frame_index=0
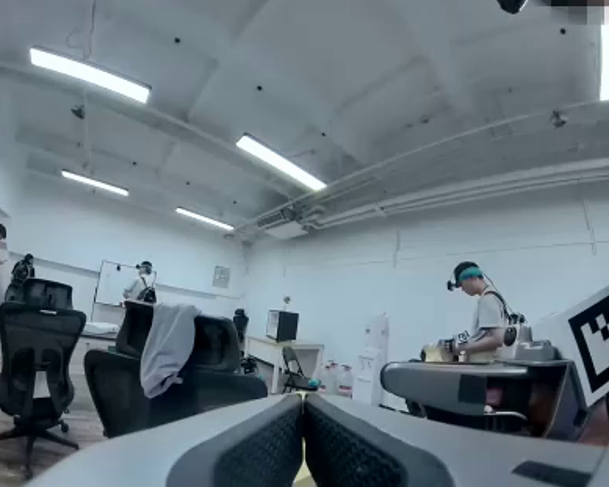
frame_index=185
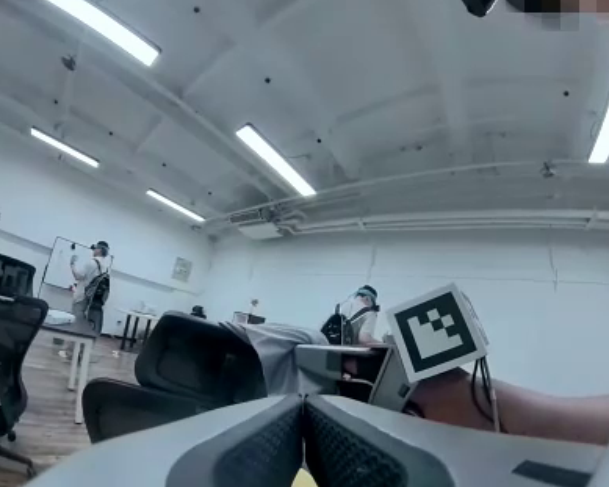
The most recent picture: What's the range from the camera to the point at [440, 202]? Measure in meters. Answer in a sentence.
The z-distance from the camera to the point at [440, 202] is 3.13 m.

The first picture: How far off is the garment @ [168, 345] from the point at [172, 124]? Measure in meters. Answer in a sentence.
The straight-line distance between the point at [172, 124] and the garment @ [168, 345] is 3.80 m.

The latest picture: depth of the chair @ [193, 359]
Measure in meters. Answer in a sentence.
The distance between the camera and the chair @ [193, 359] comes out to 0.37 m.

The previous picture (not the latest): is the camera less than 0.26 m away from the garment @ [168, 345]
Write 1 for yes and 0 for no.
0

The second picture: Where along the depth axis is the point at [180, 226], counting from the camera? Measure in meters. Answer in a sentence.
Relative to the camera, the point at [180, 226] sits at a depth of 5.36 m.

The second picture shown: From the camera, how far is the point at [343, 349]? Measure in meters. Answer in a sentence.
The camera sees the point at [343, 349] at a depth of 0.22 m.

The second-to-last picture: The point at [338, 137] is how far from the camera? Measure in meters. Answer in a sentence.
The distance between the lens and the point at [338, 137] is 3.27 m.

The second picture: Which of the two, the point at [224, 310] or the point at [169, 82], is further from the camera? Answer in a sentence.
Between the point at [224, 310] and the point at [169, 82], the object deeper in the scene is the point at [224, 310].

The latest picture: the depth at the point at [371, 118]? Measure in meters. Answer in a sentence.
From the lens, the point at [371, 118] is about 2.83 m away.

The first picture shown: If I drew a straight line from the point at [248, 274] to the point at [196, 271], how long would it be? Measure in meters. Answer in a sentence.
The real-world distance between the point at [248, 274] and the point at [196, 271] is approximately 1.40 m.

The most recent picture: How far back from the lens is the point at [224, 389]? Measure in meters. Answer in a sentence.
Along the camera's viewing axis, the point at [224, 389] is 0.35 m out.

